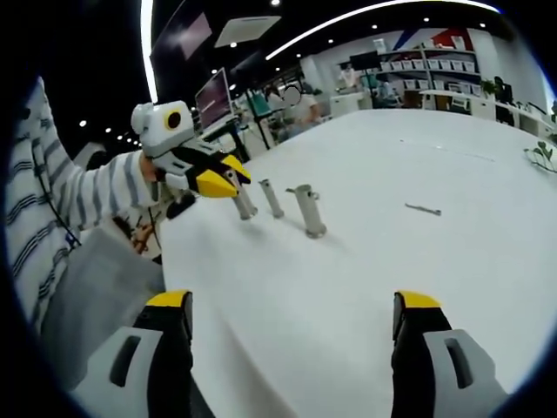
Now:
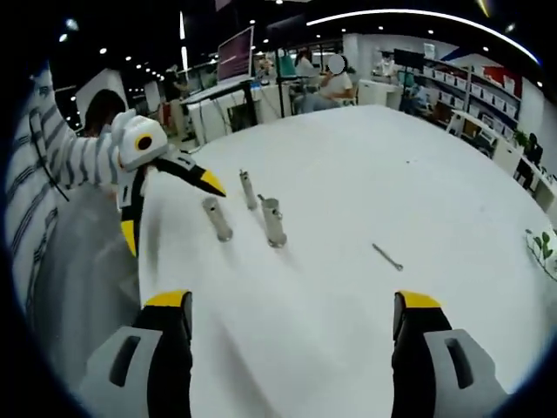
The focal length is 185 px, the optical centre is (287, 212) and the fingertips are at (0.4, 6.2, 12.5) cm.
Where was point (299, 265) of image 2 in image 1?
[347, 246]
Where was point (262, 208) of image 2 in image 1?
[293, 204]
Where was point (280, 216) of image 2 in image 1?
[317, 196]
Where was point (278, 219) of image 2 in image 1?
[315, 201]
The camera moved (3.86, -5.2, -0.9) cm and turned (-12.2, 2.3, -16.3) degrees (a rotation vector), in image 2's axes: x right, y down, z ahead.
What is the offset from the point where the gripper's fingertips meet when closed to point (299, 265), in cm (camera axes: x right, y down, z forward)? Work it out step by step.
In image 1: (347, 246)
Lens distortion: small
Corrected for the turn = (347, 246) rotated by (12.2, -2.3, 16.3) degrees = (332, 220)
Disparity in y = 220 − 265 = -45 px
Pixels from centre = 220 − 212 = 8 px
Depth = (focal length × move down − pixels from centre × move ahead) / disparity = (185 × (-5.2) − 8 × (-0.9)) / (-45) = (-962 − (-7.2)) / (-45) = -954.8 / (-45) = 21.2 cm
Right of the camera ≈ 1.5 cm
Down from the camera ≈ 6.2 cm
Offset = (right, down, depth) − fingertips = (1.5, 6.2, 21.2) − (0.4, 6.2, 12.5) = (1.1, 0.0, 8.7) cm
Would closing now pinch that exact spot? no
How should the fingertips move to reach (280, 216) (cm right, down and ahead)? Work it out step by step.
In image 1: (317, 196)
Lens distortion: small
Corrected for the turn = (317, 196) rotated by (12.2, -2.3, 16.3) degrees = (320, 164)
Disparity in y = 164 − 216 = -52 px
Pixels from centre = 164 − 212 = -48 px
Depth = (focal length × move down − pixels from centre × move ahead) / disparity = (185 × (-5.2) − (-48) × (-0.9)) / (-52) = (-962 − 43.2) / (-52) = -1005.2 / (-52) = 19.3 cm
Right of the camera = (x − centre x) × depth / focal length = (280 − 287) × 19.3 / 185 = -0.7 cm
Down from the camera = (y − centre y) × depth / focal length = (216 − 212) × 19.3 / 185 = 0.4 cm
Offset = (right, down, depth) − fingertips = (-0.7, 0.4, 19.3) − (0.4, 6.2, 12.5) = (-1.1, -5.8, 6.8) cm
Would closing now pinch that exact spot? no
